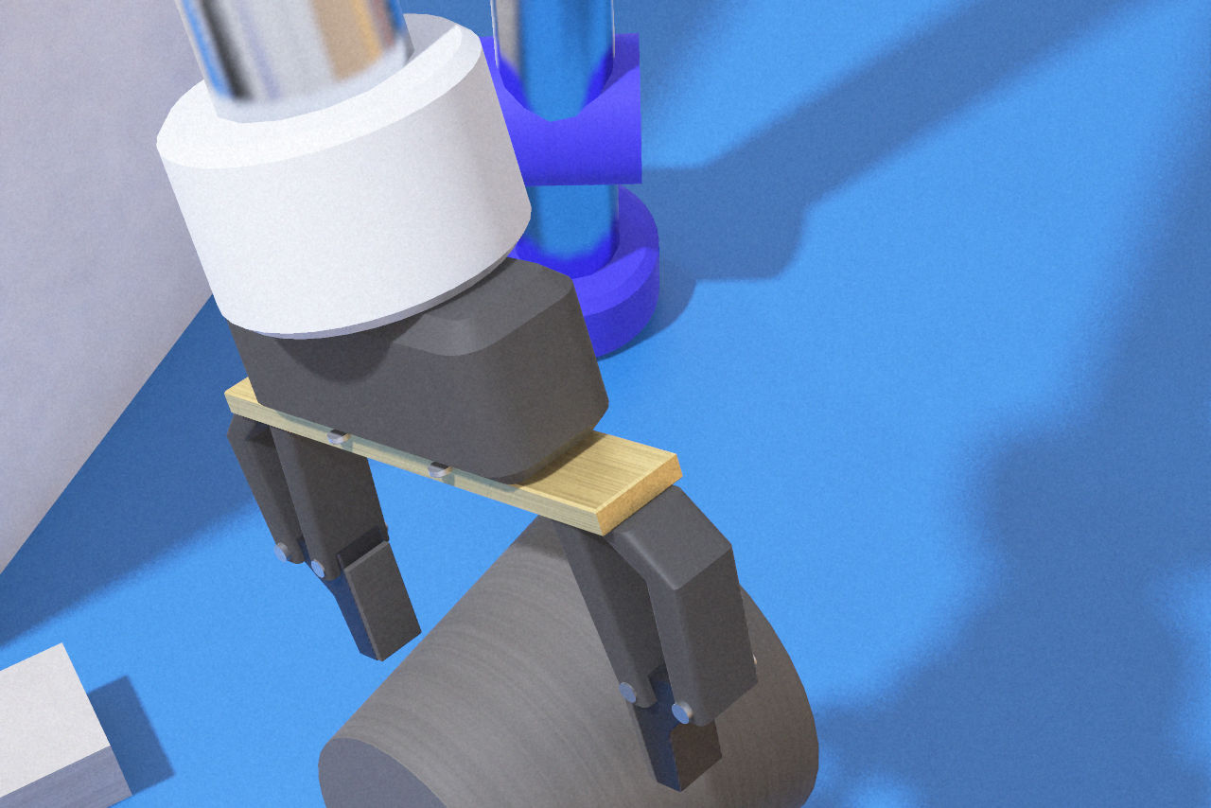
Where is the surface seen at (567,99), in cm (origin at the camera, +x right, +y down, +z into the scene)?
(-1.3, -10.1, 78.7)

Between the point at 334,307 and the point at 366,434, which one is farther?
the point at 366,434

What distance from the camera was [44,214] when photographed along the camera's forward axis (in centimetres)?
77.8

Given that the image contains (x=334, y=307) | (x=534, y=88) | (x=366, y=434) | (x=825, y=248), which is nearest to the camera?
(x=334, y=307)

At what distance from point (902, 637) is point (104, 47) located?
1.094 feet

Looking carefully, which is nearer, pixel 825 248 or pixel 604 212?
pixel 604 212

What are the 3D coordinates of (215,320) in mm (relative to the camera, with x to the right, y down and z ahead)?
(-148, -32, 903)

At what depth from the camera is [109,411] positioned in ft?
2.854

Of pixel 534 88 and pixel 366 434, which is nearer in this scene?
pixel 366 434

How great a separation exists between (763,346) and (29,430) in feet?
0.883

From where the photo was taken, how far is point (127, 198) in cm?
82.3

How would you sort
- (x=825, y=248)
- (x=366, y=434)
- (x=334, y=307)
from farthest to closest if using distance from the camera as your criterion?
(x=825, y=248), (x=366, y=434), (x=334, y=307)

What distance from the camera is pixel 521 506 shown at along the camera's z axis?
45.7cm

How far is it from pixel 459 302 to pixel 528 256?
0.419 metres

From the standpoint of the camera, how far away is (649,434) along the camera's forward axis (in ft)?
2.850

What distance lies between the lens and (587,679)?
49.8 centimetres

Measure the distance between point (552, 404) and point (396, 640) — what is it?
0.123 meters

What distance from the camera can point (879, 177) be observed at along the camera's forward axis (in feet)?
3.065

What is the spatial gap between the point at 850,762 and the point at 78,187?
32.1 centimetres

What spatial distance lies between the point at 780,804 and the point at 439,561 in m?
0.330

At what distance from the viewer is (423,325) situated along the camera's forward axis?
445mm

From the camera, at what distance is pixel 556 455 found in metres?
0.458

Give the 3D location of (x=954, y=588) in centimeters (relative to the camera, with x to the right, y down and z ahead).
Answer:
(12.2, 6.5, 82.9)
